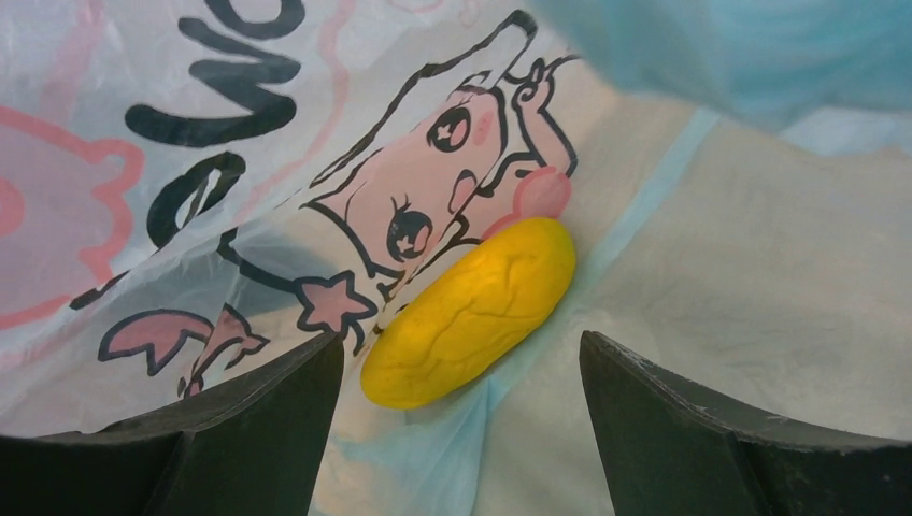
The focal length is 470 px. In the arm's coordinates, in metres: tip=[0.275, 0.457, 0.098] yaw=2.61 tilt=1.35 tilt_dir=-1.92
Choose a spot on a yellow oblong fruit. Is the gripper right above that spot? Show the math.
Yellow oblong fruit: at (470, 312)
Where the gripper would land: (576, 389)
Offset right in the picture ≈ -0.024 m
Offset up in the picture ≈ 0.029 m
Picture right, in the arm's axes = (cos(yaw), sin(yaw)) = (cos(2.61), sin(2.61)) = (-0.862, 0.507)
Picture up, in the arm's axes = (-sin(yaw), cos(yaw)) = (-0.507, -0.862)
Move = offset right × picture right + offset up × picture up = -0.024 × (-0.862, 0.507) + 0.029 × (-0.507, -0.862) = (0.006, -0.037) m
Goal = tip + move = (0.275, 0.457) + (0.006, -0.037) = (0.281, 0.420) m
Distance to move = √(0.006² + (-0.037)²) = 0.037 m
Lined up (within 0.02 m)? 0.037 ≥ 0.02, so no
